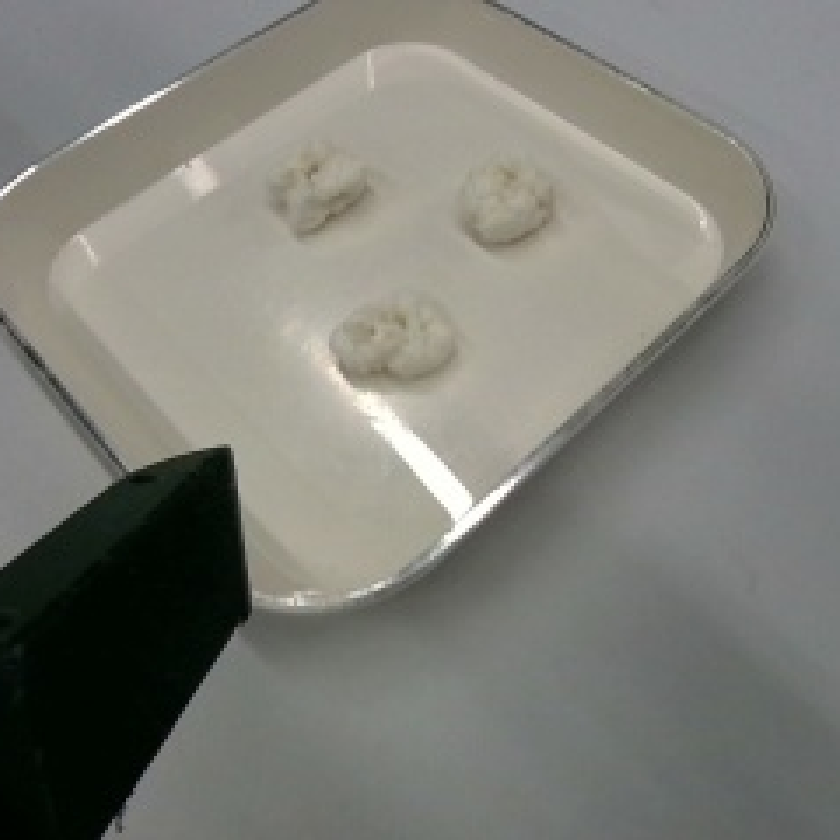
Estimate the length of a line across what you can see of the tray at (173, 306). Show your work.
Physical span ~ 15.1 cm
Edge pixels: (124, 467), (569, 46)
Span in the image = sqrt((569 - 124)**2 + (467 - 46)**2) = 613 px
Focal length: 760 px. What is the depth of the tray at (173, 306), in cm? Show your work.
Distance = focal length * physical span / span in the image = 760 * 15.1 / 613 = 18.7 cm
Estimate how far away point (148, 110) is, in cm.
20.0
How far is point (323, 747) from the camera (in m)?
0.14
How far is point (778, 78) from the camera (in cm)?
21.8
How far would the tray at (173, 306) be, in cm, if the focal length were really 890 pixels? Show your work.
Distance = focal length * physical span / span in the image = 890 * 15.1 / 613 = 21.9 cm
